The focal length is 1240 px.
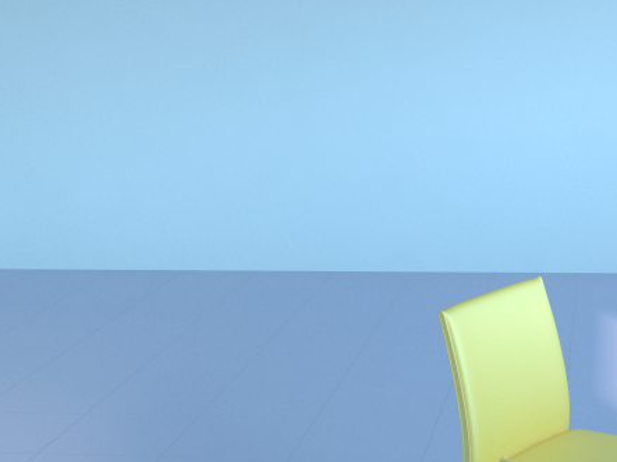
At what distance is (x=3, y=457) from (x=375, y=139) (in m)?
2.61

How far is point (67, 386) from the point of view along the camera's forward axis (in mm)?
4443

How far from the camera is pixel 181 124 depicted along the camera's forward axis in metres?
6.07

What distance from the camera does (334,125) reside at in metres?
5.85

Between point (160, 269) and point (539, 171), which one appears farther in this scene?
point (160, 269)

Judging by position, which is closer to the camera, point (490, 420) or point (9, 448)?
point (490, 420)

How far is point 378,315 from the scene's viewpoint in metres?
5.13

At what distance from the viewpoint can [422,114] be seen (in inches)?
225

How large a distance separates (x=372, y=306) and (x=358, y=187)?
0.81 meters

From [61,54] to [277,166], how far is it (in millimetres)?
1220

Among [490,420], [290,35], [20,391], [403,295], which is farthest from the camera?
[290,35]

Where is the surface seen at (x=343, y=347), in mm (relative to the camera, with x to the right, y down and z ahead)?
(134, 440, 4701)

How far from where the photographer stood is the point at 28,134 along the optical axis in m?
6.32

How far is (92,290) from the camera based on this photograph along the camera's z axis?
591cm

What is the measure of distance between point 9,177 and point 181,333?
1819mm

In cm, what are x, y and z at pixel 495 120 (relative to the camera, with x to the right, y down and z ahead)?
(86, -51, 563)

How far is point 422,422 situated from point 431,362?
2.04ft

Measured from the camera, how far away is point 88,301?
18.7 ft

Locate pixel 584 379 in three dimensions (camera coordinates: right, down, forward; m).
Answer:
(0.93, 0.50, 4.14)

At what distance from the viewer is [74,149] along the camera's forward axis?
626cm

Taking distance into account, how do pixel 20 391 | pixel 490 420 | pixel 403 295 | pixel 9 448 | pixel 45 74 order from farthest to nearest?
1. pixel 45 74
2. pixel 403 295
3. pixel 20 391
4. pixel 9 448
5. pixel 490 420

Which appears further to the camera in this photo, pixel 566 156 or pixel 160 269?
pixel 160 269

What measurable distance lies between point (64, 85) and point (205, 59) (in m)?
0.75
